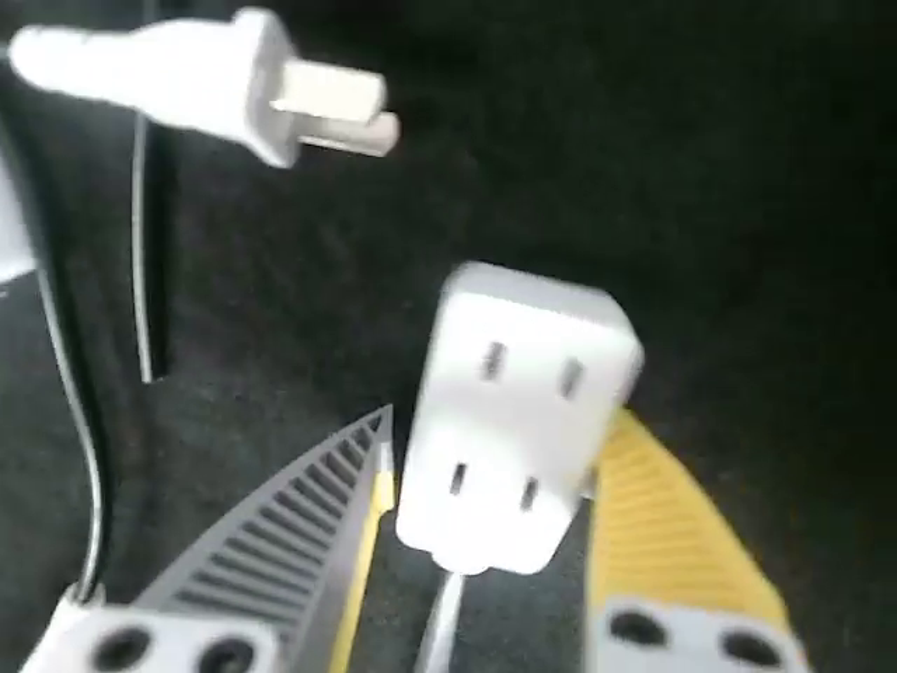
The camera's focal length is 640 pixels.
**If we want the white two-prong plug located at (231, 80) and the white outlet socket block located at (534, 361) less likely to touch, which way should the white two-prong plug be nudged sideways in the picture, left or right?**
Left

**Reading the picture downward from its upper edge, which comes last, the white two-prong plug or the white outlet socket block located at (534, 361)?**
The white outlet socket block

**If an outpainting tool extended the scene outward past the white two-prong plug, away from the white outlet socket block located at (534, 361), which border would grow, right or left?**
Left

